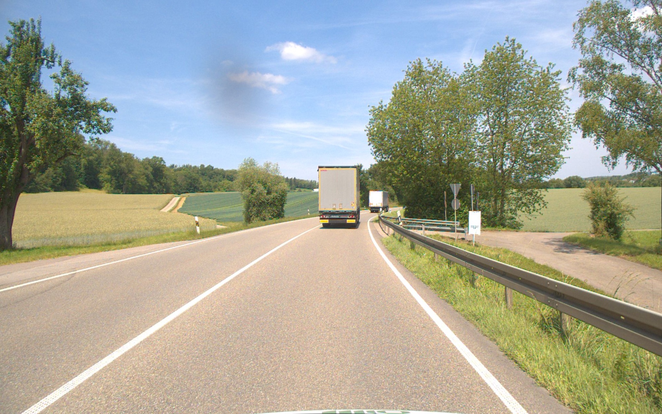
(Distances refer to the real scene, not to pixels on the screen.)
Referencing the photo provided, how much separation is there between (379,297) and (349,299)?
62cm

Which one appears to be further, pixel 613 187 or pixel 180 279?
pixel 613 187

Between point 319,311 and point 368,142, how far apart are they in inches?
1768

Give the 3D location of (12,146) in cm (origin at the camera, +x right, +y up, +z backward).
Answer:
(-1607, 271, -2764)

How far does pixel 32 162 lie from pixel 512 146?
35461 millimetres

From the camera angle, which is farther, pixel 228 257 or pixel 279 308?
pixel 228 257

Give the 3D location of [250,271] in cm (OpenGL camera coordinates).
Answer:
(-201, -151, -1303)

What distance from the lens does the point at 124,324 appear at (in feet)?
23.9

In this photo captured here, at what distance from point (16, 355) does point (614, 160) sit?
27295mm

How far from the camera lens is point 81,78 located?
2571 centimetres

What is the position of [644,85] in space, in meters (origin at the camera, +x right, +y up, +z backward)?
(13.64, 4.98, -24.62)

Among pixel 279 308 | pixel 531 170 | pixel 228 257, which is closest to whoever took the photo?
pixel 279 308

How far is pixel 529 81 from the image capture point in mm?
46159

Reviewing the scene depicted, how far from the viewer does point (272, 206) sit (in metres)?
76.2

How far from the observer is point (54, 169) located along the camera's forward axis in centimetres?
3011

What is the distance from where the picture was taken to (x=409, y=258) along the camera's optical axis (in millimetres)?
15714

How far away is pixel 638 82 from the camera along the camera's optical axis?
88.0ft

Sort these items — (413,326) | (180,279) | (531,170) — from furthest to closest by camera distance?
(531,170), (180,279), (413,326)

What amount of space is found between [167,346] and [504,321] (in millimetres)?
4030

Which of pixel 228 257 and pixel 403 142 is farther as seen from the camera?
pixel 403 142

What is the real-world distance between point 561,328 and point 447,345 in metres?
1.25

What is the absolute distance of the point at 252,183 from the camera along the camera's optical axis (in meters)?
75.8

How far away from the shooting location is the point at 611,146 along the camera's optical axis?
87.4 feet
